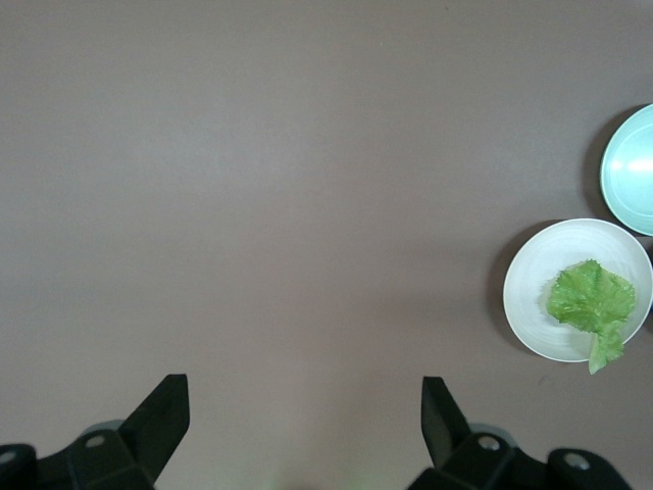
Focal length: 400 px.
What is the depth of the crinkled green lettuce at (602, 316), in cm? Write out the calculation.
Physical size: about 14.2 cm
Edge pixels: (569, 268), (623, 345)
Size in the image = sqrt((623 - 569)^2 + (345 - 268)^2) = 94 px
Distance = focal length * physical size / size in the image = 400 * 14.2 / 94 = 60.4 cm
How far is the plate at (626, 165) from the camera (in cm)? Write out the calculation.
Physical size: about 15.4 cm
Edge pixels: (626, 119), (626, 226)
Size in the image = 226 - 119 = 107 px
Distance = focal length * physical size / size in the image = 400 * 15.4 / 107 = 57.6 cm
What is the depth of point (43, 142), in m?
0.623
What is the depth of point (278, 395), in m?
0.667
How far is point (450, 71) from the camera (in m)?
0.590
